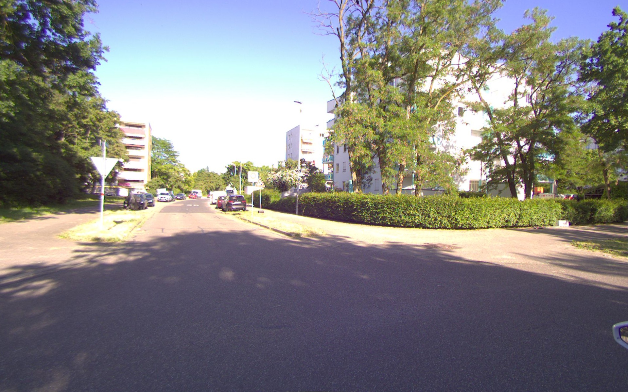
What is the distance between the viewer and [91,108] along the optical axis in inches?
1463

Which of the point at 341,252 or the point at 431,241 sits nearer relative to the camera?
the point at 341,252

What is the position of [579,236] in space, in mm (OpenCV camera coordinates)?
(10346, 1445, 12682)

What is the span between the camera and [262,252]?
8743 mm

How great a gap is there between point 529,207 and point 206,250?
668 inches

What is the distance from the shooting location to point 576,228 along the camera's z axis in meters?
16.5

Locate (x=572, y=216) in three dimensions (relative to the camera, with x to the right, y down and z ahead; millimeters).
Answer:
(16242, 1118, 20406)

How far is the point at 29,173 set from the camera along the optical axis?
72.5 feet

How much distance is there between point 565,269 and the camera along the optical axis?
768cm

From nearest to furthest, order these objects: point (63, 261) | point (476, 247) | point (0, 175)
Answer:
point (63, 261) < point (476, 247) < point (0, 175)

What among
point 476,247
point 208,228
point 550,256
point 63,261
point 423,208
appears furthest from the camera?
point 423,208

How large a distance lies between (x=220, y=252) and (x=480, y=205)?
41.3 ft

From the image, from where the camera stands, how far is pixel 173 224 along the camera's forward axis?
15692mm

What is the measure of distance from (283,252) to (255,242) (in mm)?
2095

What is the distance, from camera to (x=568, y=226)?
17.3m

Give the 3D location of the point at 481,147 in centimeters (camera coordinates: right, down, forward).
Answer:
(1325, -389, 2578)

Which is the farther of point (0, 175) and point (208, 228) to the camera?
point (0, 175)

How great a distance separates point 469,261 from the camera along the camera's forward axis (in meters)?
8.28

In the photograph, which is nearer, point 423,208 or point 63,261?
point 63,261

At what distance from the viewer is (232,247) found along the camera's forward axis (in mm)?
9344

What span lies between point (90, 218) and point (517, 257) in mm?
17927

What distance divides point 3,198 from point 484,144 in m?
34.5

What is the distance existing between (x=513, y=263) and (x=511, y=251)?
2090mm
